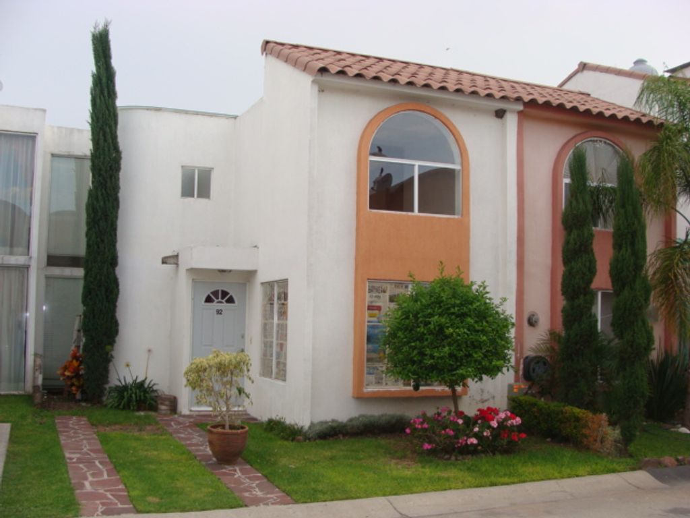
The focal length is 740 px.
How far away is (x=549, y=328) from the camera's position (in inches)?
505

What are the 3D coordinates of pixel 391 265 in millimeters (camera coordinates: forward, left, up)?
(11789, -749, -102)

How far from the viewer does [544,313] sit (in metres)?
12.9

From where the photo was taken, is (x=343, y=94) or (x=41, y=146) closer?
(x=343, y=94)

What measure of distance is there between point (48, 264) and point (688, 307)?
12278mm

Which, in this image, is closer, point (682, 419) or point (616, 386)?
point (616, 386)

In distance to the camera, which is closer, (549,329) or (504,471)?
(504,471)

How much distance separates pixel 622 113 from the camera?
13414 millimetres

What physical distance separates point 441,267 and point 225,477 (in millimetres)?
4634

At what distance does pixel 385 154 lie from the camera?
39.6 feet

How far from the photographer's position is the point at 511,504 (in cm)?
840

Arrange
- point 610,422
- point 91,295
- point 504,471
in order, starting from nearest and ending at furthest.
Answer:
1. point 504,471
2. point 610,422
3. point 91,295

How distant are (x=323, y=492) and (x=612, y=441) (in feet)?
14.9

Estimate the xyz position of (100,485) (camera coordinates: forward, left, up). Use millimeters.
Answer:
(8359, 2778, -2572)

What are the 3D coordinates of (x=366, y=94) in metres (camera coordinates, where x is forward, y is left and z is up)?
(11.93, -0.34, 2.67)

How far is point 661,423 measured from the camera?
13.1 m

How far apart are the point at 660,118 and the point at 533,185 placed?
2.33 m

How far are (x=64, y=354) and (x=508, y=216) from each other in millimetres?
9641

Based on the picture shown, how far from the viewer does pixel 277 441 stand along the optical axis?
1108 cm

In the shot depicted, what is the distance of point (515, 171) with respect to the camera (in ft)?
41.7

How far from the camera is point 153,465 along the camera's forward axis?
9406 millimetres

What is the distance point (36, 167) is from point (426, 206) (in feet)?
26.7

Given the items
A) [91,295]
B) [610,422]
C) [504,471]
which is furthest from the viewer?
[91,295]
